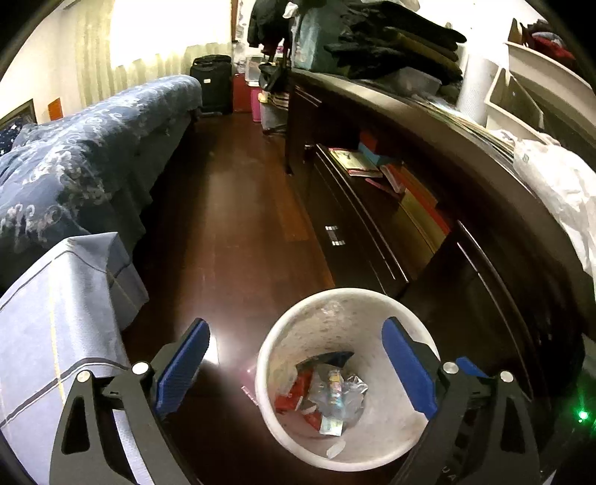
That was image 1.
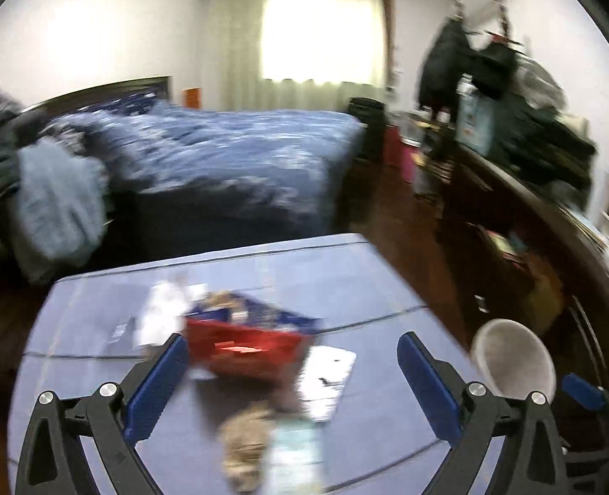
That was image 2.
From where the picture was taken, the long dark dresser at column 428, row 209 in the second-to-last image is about 37.4 centimeters away.
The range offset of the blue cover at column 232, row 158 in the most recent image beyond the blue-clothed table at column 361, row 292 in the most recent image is 28.1 centimeters.
